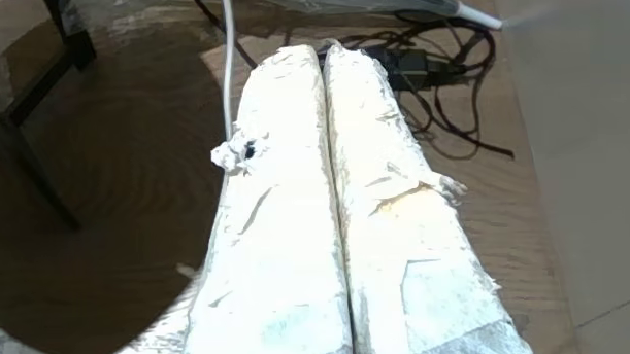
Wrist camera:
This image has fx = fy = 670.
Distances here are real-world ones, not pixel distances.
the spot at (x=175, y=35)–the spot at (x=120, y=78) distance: 10.2 cm
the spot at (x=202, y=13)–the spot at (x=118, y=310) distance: 43.0 cm
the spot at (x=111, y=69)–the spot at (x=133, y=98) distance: 5.9 cm
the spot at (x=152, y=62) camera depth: 88.5 cm
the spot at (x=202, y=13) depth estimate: 92.8 cm
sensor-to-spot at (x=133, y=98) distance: 85.7 cm
